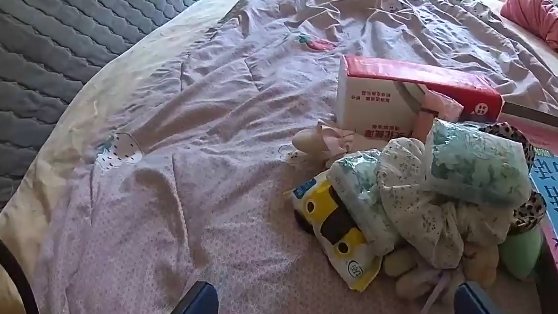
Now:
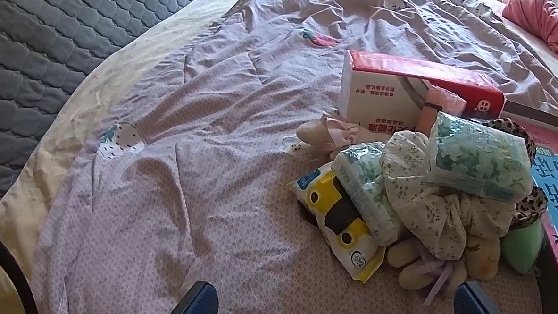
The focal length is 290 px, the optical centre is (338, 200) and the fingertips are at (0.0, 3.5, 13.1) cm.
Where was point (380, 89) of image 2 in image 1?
[376, 95]
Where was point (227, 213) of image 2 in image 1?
[224, 224]
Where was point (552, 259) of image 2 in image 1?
[551, 264]
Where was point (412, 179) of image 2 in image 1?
[407, 188]
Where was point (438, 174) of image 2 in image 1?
[433, 183]
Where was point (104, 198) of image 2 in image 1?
[102, 209]
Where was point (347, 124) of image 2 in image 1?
[343, 132]
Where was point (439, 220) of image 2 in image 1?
[435, 229]
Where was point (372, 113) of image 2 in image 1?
[368, 119]
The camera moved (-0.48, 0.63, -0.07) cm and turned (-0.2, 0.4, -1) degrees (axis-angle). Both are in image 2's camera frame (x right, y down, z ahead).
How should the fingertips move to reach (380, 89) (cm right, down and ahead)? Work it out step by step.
Match in image 1: (376, 95)
Lens distortion: small
Without the rotation = (376, 95) rotated by (0.2, -0.4, 1) degrees = (376, 95)
Parallax in y = 95 - 89 = 6 px, too small to triangulate
Depth ≈ 26.5 cm
Right of the camera ≈ 4.2 cm
Down from the camera ≈ -10.8 cm
Offset = (right, down, depth) - fingertips = (4.2, -10.8, 26.5) - (0.0, 3.5, 13.1) = (4.2, -14.3, 13.4) cm
Between the fingers? no
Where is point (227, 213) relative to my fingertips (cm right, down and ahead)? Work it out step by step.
Match in image 1: (224, 224)
Lens distortion: small
Without the rotation = (224, 224) rotated by (0.2, -0.4, 1) degrees = (221, 221)
Parallax in y = 221 - 213 = 8 px, too small to triangulate
Depth ≈ 22.6 cm
Right of the camera ≈ -9.1 cm
Down from the camera ≈ 1.0 cm
Offset = (right, down, depth) - fingertips = (-9.1, 1.0, 22.6) - (0.0, 3.5, 13.1) = (-9.1, -2.5, 9.5) cm
Between the fingers? no
